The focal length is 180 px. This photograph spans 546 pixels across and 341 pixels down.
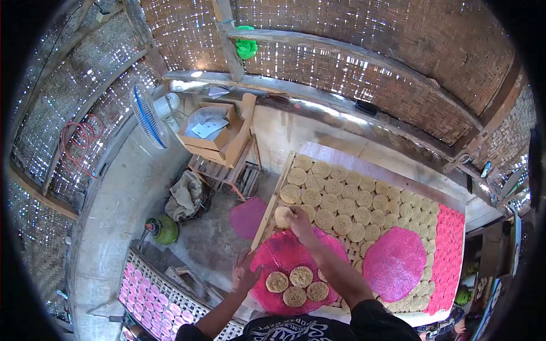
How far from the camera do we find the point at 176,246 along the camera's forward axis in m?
1.182

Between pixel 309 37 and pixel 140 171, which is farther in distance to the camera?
pixel 140 171

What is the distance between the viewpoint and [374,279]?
48.0 centimetres

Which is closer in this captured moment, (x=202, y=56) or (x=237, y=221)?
(x=202, y=56)

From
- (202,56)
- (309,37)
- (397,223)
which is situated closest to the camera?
(309,37)

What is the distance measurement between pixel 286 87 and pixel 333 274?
78.1 cm

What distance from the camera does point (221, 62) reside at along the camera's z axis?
2.666ft

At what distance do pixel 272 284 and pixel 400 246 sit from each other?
0.532m

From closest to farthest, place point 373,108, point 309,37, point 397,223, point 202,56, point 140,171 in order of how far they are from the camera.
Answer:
1. point 309,37
2. point 397,223
3. point 373,108
4. point 202,56
5. point 140,171

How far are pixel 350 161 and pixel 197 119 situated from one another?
85.5 centimetres

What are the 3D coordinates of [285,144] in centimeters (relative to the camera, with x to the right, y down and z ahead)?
(7.2, -14.9, 110.0)

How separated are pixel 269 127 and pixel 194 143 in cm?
45.1

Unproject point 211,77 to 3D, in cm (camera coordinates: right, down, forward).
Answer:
(-35.8, -51.8, 85.2)

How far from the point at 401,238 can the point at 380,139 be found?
49.3 centimetres

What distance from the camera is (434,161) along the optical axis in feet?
2.139

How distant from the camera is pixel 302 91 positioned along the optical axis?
762 millimetres

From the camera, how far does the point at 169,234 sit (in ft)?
3.600

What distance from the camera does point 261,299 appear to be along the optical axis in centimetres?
47.8

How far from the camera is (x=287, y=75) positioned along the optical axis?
2.576 feet

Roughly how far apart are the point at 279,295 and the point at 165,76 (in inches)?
53.11

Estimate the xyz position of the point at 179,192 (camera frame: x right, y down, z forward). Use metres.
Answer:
(-0.771, 0.199, 1.264)

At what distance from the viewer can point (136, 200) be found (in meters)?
1.006

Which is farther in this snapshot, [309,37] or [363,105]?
[363,105]
